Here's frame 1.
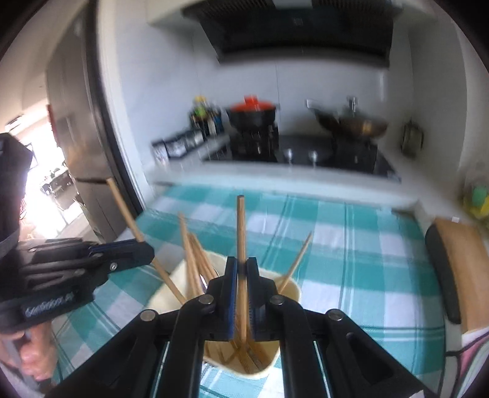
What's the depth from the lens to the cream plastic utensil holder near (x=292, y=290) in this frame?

roughly 7.7 in

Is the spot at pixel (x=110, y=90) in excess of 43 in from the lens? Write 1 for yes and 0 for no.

0

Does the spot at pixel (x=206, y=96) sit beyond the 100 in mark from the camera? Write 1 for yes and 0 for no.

0

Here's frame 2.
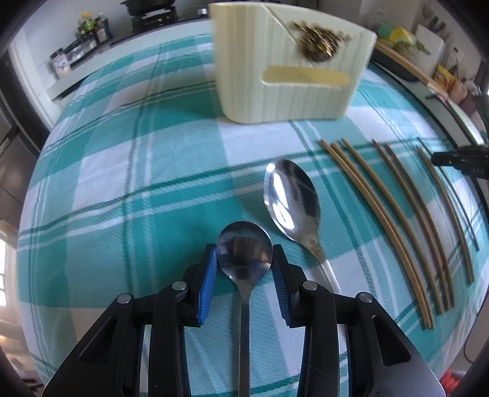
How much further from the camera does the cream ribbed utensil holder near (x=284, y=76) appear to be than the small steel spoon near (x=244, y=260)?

roughly 1.1 in

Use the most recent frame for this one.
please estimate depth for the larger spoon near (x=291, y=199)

roughly 5.0 in

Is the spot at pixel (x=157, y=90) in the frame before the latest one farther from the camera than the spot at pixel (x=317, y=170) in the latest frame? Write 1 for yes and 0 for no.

1

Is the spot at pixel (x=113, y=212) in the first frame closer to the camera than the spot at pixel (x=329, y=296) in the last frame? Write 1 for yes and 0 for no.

0

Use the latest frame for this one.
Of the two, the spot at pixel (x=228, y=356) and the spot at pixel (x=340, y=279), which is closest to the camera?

the spot at pixel (x=228, y=356)

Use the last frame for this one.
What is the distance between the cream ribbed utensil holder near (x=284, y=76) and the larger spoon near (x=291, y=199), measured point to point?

roughly 4.4 in

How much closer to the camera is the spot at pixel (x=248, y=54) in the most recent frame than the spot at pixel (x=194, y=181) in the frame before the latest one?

21.9 in

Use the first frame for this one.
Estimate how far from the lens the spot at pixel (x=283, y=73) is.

roughly 32.9 in

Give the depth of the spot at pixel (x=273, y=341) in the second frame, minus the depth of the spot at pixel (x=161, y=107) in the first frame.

-26.6 in

